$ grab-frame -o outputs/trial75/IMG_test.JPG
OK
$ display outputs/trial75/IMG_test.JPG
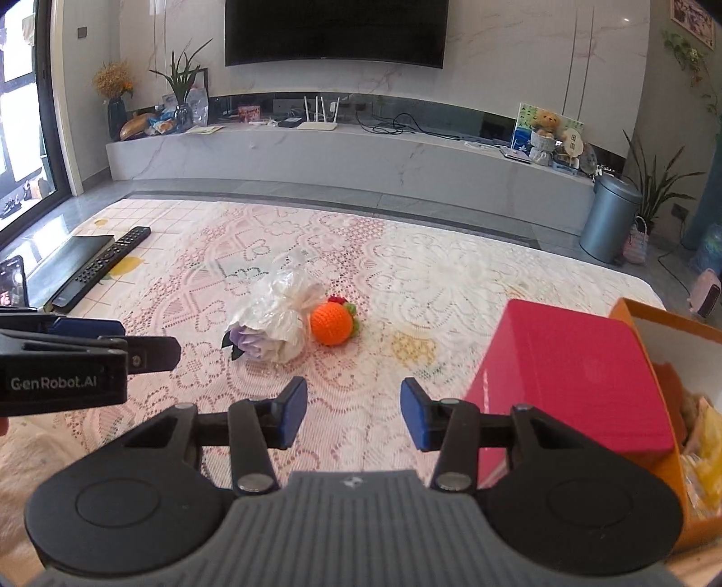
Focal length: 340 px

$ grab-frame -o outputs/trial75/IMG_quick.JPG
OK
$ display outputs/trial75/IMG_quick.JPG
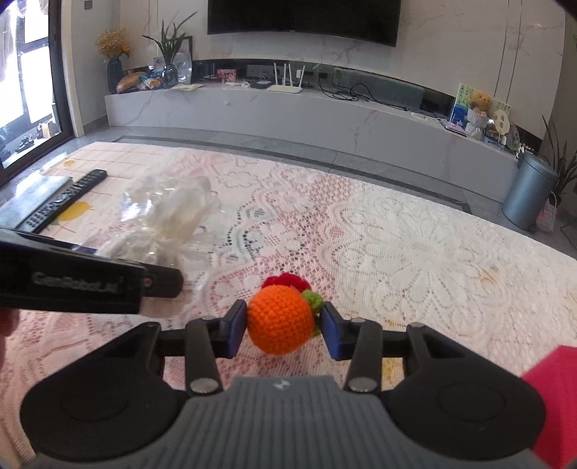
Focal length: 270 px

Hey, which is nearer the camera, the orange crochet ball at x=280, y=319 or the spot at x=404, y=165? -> the orange crochet ball at x=280, y=319
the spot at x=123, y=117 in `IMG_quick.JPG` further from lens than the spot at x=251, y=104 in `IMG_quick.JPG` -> yes
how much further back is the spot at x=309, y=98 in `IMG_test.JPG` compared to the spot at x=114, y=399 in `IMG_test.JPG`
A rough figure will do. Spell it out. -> one thousand four hundred eighty-six millimetres
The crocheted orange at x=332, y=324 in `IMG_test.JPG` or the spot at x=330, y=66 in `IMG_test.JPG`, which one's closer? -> the crocheted orange at x=332, y=324 in `IMG_test.JPG`
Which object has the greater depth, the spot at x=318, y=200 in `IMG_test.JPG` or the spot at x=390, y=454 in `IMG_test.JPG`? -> the spot at x=318, y=200 in `IMG_test.JPG`
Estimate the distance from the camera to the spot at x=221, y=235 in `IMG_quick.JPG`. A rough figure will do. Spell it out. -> two hundred ninety-one millimetres
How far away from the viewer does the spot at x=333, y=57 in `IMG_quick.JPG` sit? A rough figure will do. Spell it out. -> one thousand three hundred thirty-three millimetres
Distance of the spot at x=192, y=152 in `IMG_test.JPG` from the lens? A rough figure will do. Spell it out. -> one thousand seven hundred twelve millimetres
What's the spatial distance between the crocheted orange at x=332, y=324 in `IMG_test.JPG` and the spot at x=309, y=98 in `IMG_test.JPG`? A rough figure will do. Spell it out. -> one thousand seven hundred thirty-five millimetres
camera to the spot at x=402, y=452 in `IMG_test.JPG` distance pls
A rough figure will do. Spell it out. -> two hundred fifty-four millimetres
